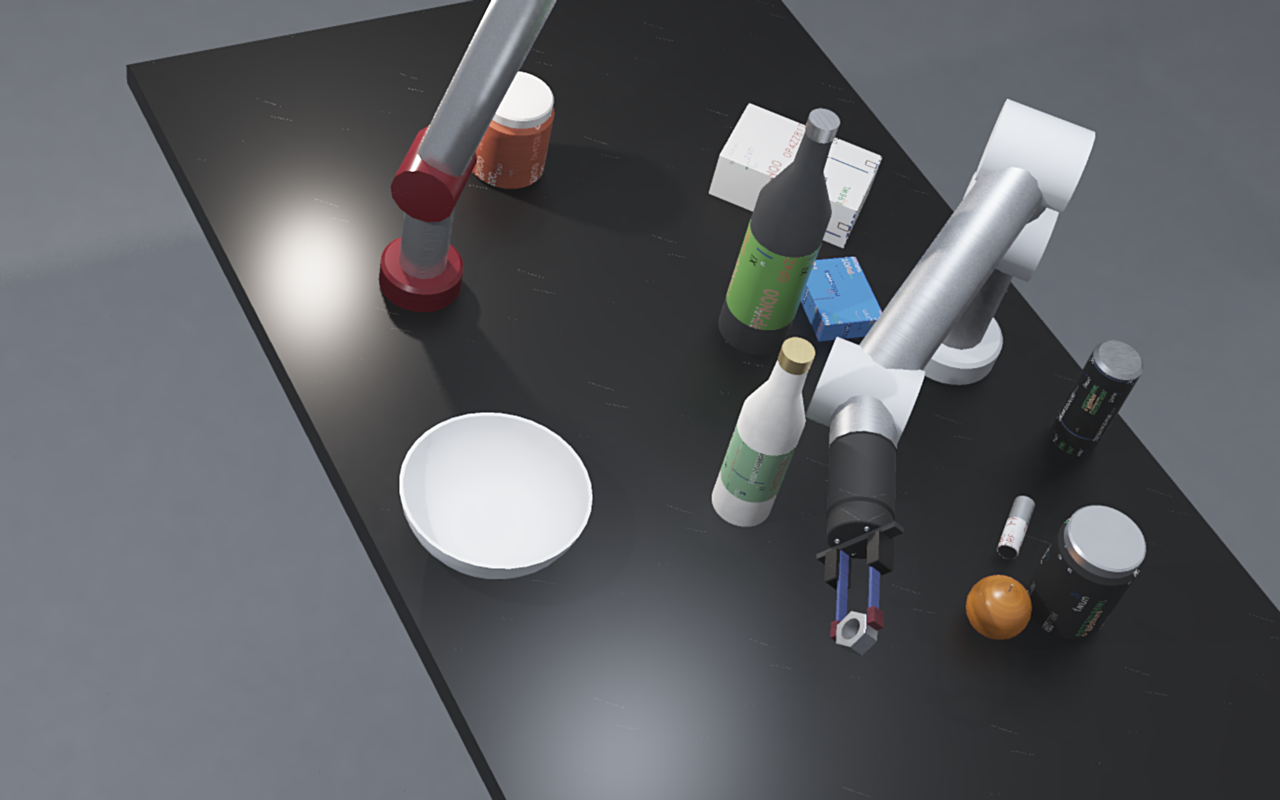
> Let me know how far beyond pixel [845, 485] the jar seen at [517, 136] sits along the viewing direction. Round it.
about 0.3 m
> does the bottle seen at [781, 245] exceed 4.1 m in distance from the camera
(Y/N)
N
> In this picture, how far from the camera is the bowl seen at [494, 495]? Round it.
about 1.8 m
> What's the camera's distance to pixel [660, 365]? Round it.
about 1.9 m
> So how far away from us is pixel [112, 661] in this picture? Round it.
about 2.5 m
> Could you tell me how far apart the bowl seen at [494, 495] and the jar seen at [517, 136] really are? Round it.
about 0.4 m
> depth from camera for pixel [516, 114]
Round it.
about 2.0 m
